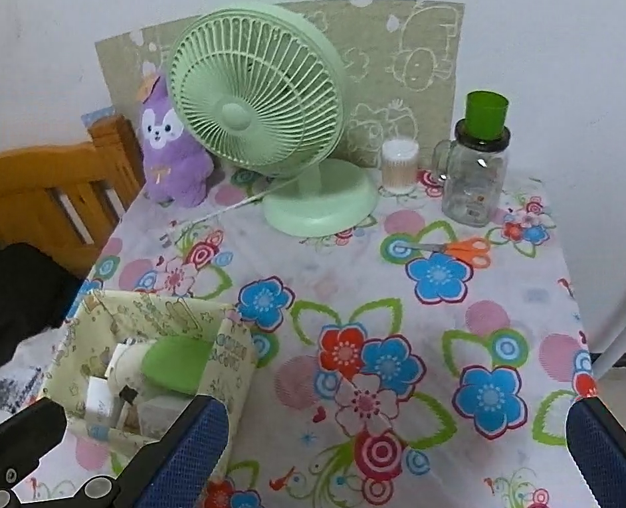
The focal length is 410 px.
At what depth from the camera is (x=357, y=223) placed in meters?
0.582

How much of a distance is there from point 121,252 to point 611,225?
2.959 ft

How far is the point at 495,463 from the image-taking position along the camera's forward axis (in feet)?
1.069

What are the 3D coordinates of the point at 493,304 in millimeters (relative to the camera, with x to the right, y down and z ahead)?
(215, 60, 455)

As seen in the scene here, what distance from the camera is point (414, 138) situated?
630mm

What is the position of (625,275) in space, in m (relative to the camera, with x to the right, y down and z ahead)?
(0.704, 0.039, 0.733)

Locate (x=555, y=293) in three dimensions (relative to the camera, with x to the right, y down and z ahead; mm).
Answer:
(304, 47, 450)

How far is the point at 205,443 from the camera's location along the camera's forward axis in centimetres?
9.7

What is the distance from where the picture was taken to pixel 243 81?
377mm

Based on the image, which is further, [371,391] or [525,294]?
[525,294]

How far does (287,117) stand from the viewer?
15.72 inches

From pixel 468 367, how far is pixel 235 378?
0.799 feet

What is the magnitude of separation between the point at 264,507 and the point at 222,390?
0.120 metres

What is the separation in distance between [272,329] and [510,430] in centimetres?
28.9

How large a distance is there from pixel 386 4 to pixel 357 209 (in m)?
0.300

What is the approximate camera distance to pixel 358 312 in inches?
18.76

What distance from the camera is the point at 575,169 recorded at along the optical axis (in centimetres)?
59.4

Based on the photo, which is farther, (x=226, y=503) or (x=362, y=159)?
(x=362, y=159)

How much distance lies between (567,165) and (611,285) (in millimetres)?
387

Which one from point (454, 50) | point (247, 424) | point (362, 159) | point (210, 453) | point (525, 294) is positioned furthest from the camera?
point (362, 159)

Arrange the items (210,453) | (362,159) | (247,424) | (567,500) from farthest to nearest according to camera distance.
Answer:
(362,159), (247,424), (567,500), (210,453)

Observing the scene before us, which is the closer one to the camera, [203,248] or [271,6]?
[271,6]

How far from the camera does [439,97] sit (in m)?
0.569
